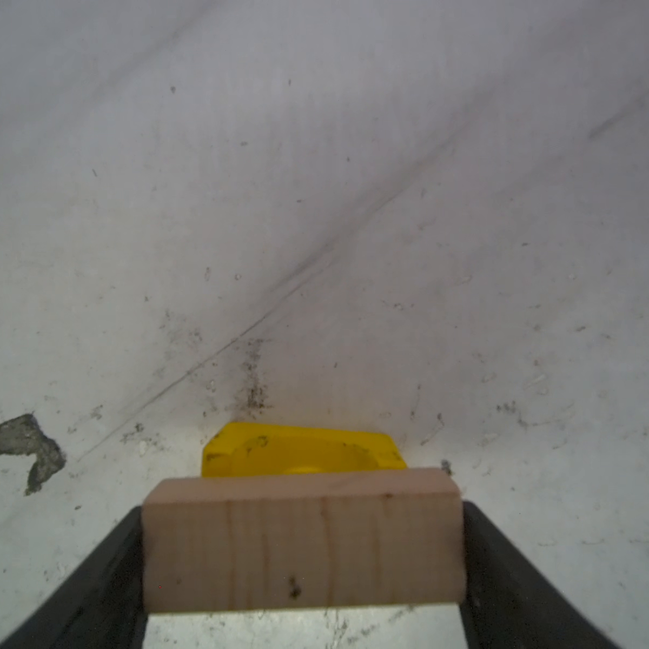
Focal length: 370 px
Sideways distance, fingertips to the bare wood block?

0.3 cm right

